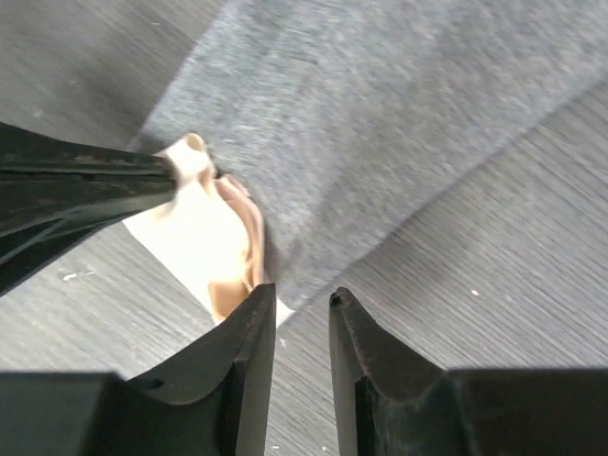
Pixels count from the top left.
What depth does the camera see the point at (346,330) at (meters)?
0.102 m

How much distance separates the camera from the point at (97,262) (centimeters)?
20.8 cm

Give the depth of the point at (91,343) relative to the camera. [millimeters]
226 mm

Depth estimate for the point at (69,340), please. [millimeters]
229 mm

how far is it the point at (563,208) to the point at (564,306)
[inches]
1.4 in

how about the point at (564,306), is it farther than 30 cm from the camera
No

